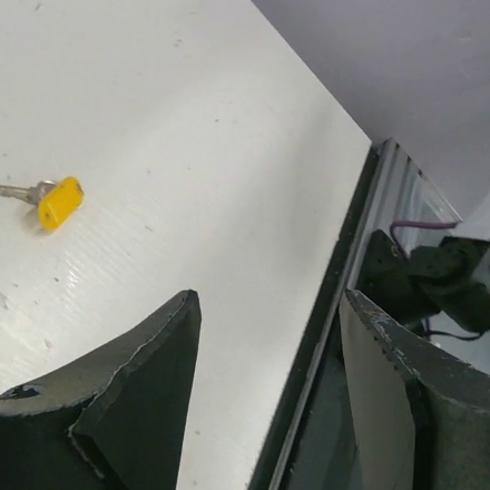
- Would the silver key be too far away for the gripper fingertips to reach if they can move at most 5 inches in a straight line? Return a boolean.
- True
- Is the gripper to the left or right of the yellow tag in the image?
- Right.
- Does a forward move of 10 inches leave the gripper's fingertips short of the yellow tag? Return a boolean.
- False
